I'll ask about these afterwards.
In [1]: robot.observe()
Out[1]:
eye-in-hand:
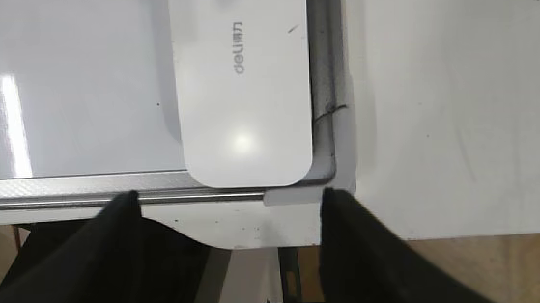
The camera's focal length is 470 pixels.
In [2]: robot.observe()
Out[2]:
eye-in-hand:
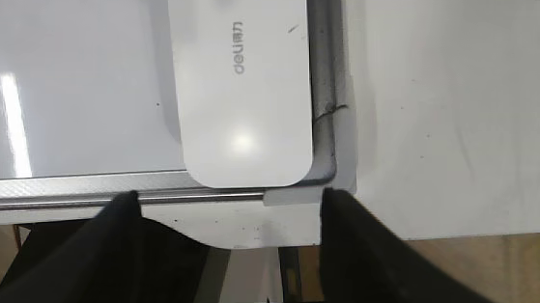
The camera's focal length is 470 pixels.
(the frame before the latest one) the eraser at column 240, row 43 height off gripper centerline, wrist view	up: 0.019 metres
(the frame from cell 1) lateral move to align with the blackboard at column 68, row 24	left: 0.082 metres
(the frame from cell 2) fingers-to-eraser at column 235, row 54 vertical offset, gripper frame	up: 0.014 metres
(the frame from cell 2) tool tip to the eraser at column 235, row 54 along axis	0.103 metres
